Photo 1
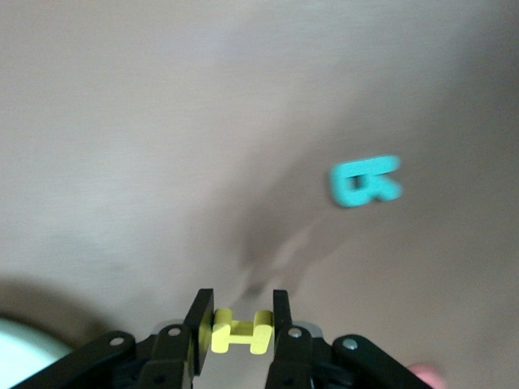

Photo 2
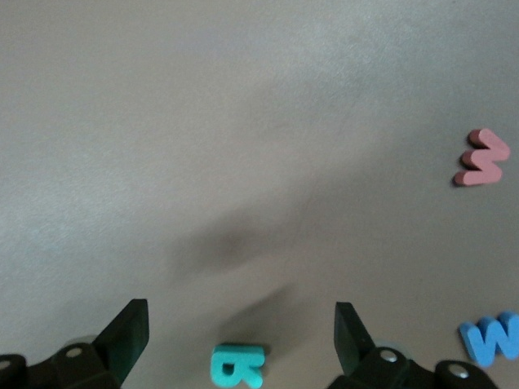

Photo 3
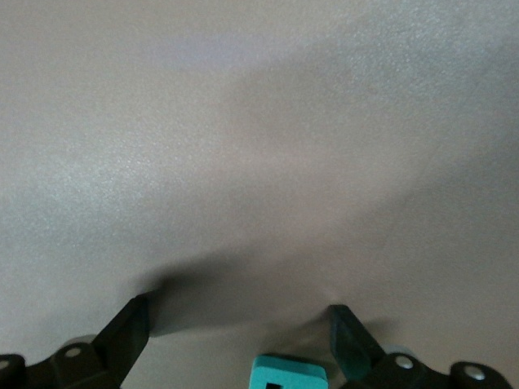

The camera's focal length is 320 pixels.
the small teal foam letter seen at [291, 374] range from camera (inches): 5
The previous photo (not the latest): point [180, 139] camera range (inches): 7
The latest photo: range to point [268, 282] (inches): 5
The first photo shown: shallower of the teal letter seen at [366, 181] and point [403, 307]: teal letter seen at [366, 181]
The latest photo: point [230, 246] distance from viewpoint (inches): 5
